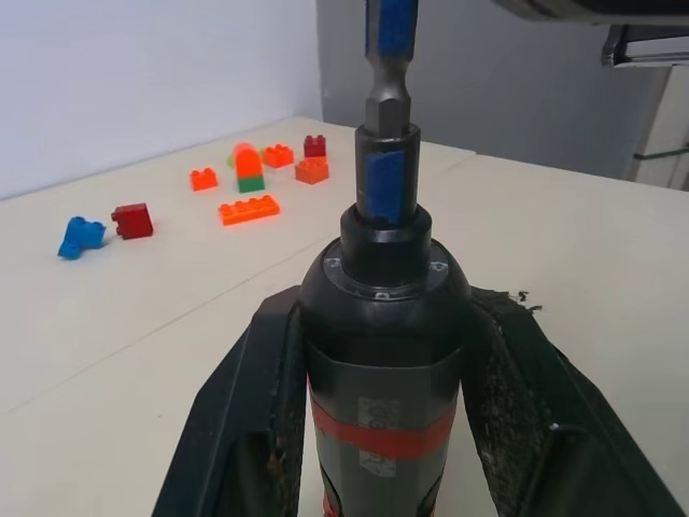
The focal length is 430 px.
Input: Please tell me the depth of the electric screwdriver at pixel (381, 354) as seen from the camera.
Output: 7.2 cm
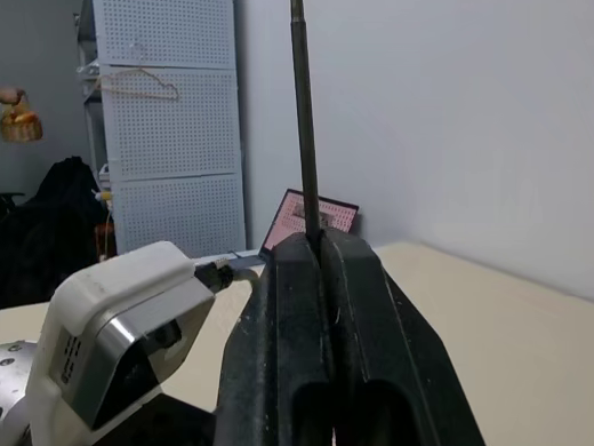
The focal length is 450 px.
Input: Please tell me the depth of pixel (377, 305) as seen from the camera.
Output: 7.0 cm
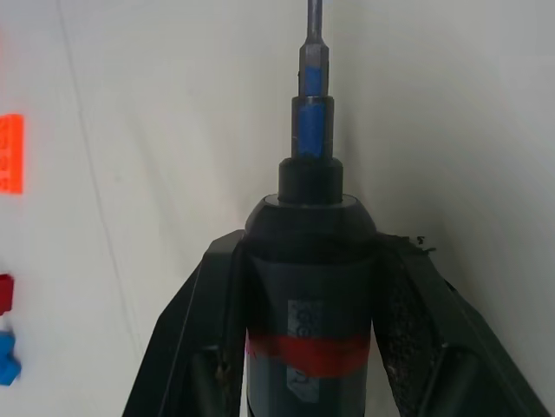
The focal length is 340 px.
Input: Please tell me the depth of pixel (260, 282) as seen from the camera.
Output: 7.8 cm
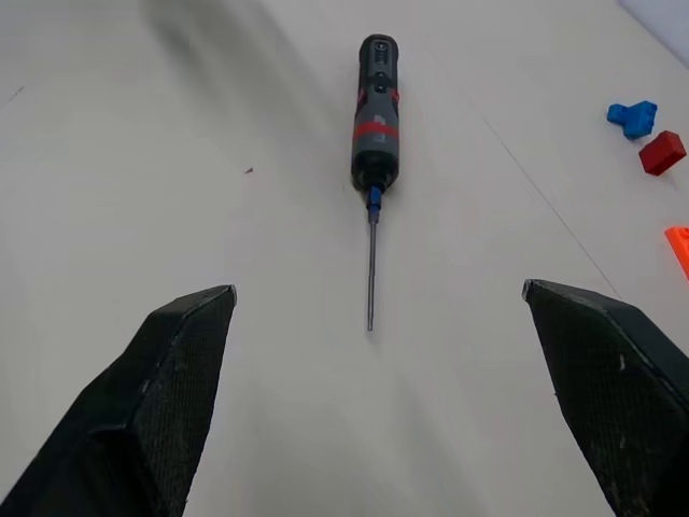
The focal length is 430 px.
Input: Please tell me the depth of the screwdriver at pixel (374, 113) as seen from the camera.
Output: 29.2 cm
